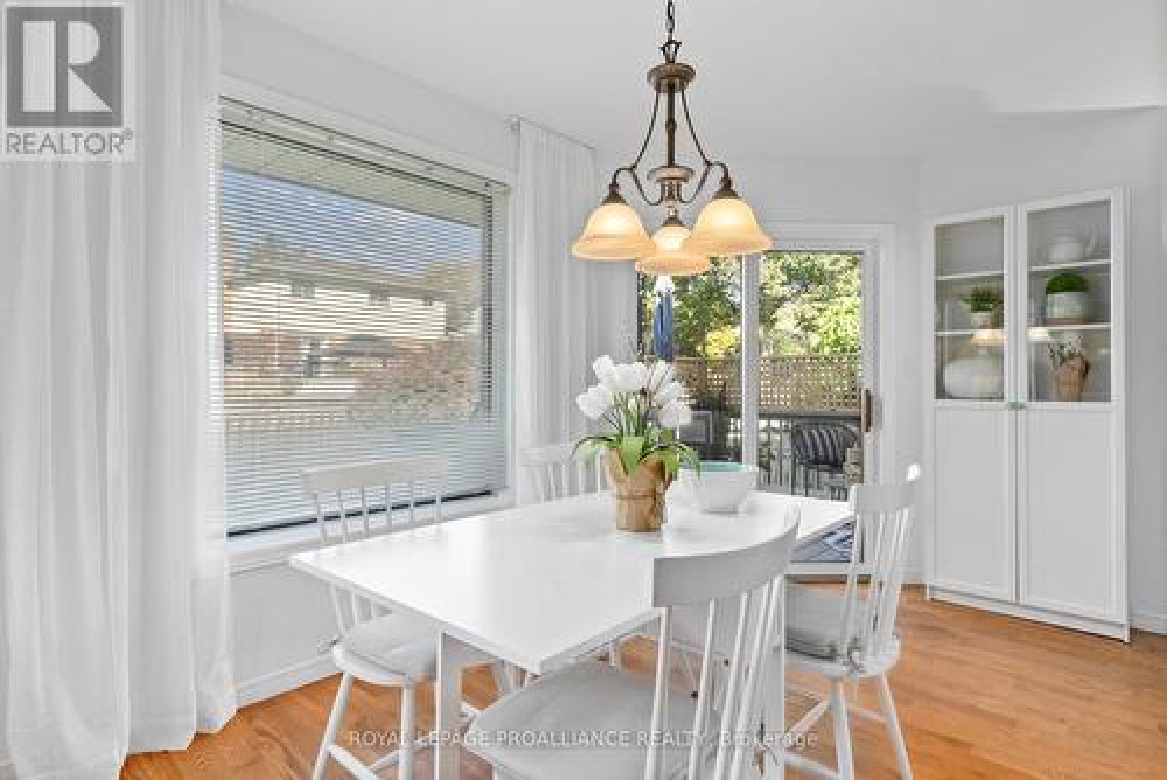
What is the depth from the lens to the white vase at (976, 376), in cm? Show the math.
Opposite edges: (942, 375), (1003, 375)
Real span across the line of sight ≈ 34.5 cm
Span in the image = 1003 − 942 = 61 px
Focal length ≈ 620 px
Depth = focal length × real span / span in the image = 620 × 34.5 / 61 = 350.7 cm
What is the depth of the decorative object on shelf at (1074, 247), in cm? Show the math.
Opposite edges: (1047, 249), (1096, 249)
Real span across the line of sight ≈ 25.1 cm
Span in the image = 1096 − 1047 = 49 px
Depth = focal length × real span / span in the image = 620 × 25.1 / 49 = 317.6 cm
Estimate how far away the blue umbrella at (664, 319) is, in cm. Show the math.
Opposite edges: (664, 274), (663, 360)
Real span across the line of sight ≈ 34.7 cm
Span in the image = √((664 − 663)² + (360 − 274)²) = 86 px
Depth = focal length × real span / span in the image = 620 × 34.7 / 86 = 250.2 cm
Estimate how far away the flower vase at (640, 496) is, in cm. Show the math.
Opposite edges: (613, 450), (626, 532)
Real span across the line of sight ≈ 23.9 cm
Span in the image = √((626 − 613)² + (532 − 450)²) = 83 px
Depth = focal length × real span / span in the image = 620 × 23.9 / 83 = 178.5 cm
